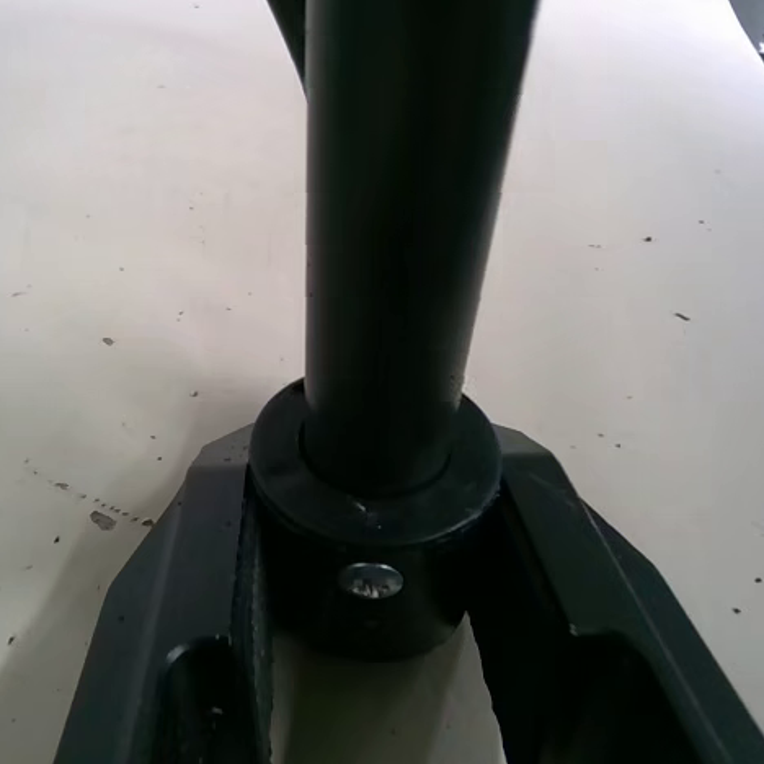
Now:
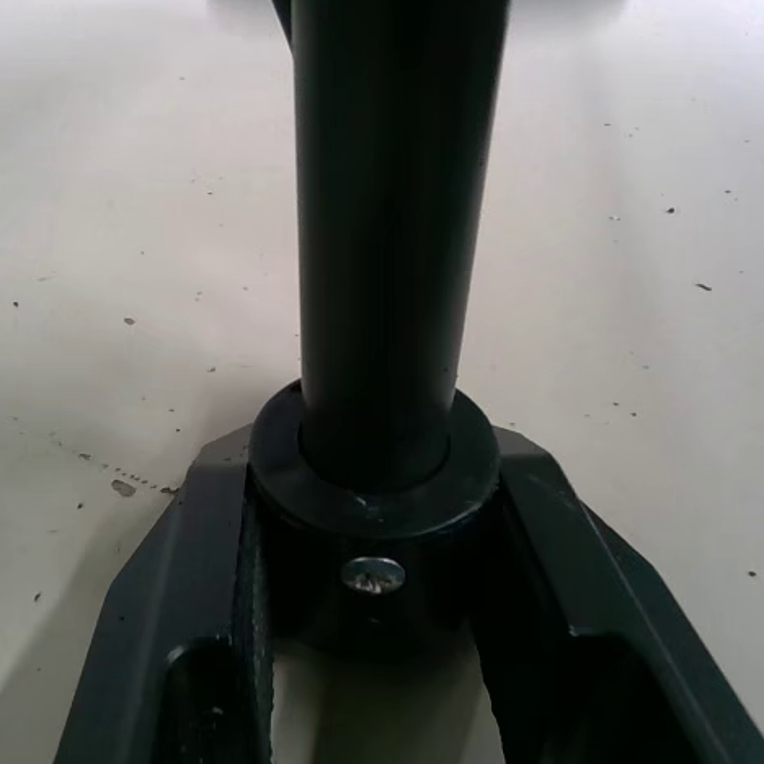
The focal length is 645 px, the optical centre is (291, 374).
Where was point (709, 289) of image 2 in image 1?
[688, 319]
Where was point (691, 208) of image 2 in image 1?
[665, 235]
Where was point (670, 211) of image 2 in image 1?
[647, 239]
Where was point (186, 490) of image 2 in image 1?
on the gripper
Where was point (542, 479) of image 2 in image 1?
on the gripper
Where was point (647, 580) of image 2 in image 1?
on the gripper
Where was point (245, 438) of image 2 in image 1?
on the gripper
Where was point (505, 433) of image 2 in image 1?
on the gripper
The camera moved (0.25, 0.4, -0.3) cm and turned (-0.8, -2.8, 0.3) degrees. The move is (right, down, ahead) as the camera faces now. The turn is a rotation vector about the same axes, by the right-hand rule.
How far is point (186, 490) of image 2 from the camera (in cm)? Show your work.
Match in image 1: it moves with the camera, so can't triangulate
Depth by eye ≈ 7.2 cm
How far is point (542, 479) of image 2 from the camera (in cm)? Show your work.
Match in image 1: it moves with the camera, so can't triangulate
Depth by eye ≈ 7.1 cm
